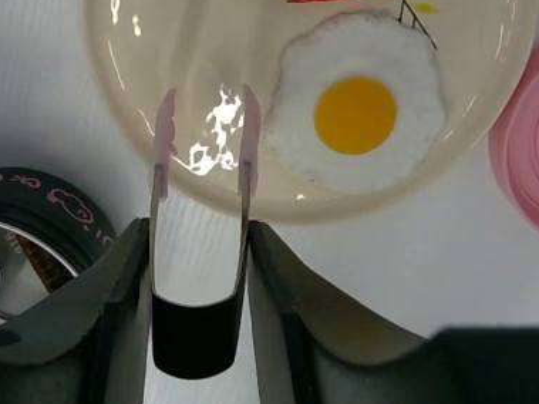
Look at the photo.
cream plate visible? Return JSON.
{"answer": true}
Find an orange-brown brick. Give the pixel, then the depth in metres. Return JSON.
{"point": null, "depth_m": null}
